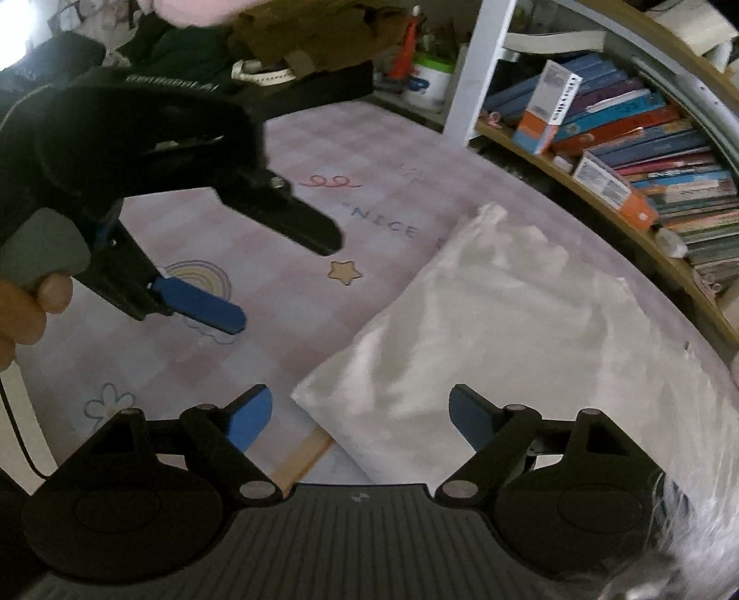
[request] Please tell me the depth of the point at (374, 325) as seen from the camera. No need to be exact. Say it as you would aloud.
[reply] twenty-three centimetres
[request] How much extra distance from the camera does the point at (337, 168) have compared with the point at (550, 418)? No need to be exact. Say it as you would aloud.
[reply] fourteen centimetres
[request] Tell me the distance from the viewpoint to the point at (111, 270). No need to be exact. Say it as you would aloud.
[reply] fourteen centimetres
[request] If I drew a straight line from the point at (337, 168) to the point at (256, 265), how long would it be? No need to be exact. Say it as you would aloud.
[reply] seventeen centimetres
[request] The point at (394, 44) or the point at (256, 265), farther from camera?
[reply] the point at (394, 44)
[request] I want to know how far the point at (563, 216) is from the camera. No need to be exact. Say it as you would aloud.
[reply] thirty-nine centimetres
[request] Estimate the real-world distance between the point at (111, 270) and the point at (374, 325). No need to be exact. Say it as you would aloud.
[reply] sixteen centimetres
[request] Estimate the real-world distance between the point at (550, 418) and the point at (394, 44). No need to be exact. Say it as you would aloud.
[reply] fifty-two centimetres
